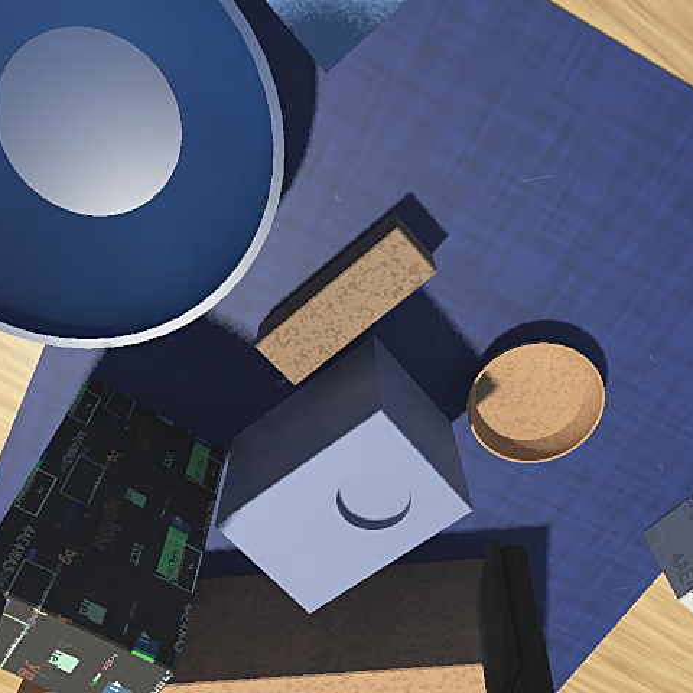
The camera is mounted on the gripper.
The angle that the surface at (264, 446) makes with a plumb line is 0°.
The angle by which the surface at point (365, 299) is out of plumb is 90°.
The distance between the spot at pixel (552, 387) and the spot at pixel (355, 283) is 114 mm.
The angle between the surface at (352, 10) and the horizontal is 0°.
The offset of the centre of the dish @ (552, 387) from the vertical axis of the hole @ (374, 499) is 79 mm.
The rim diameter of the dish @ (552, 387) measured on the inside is 62 mm.
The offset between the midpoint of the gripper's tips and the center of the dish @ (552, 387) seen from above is 145 mm.
